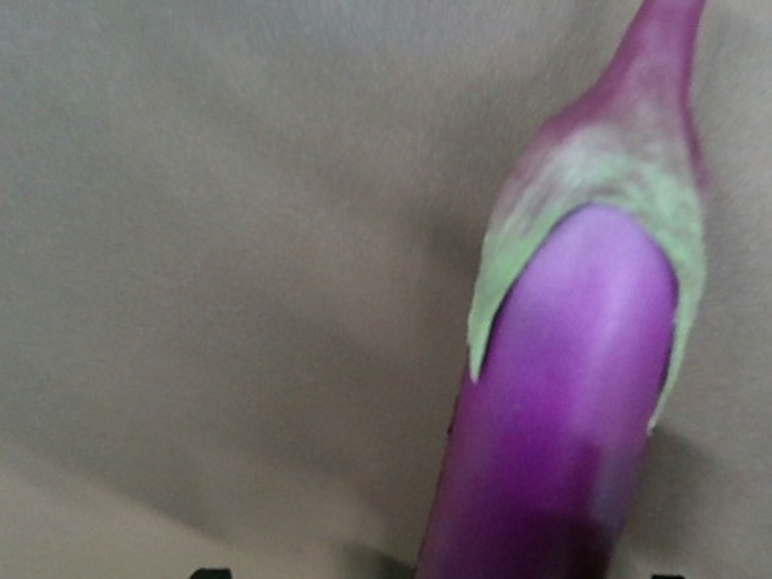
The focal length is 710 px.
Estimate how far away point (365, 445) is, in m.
0.161
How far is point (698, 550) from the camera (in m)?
0.158
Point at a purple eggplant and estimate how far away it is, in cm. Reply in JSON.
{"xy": [592, 257], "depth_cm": 10.4}
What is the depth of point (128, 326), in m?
0.159
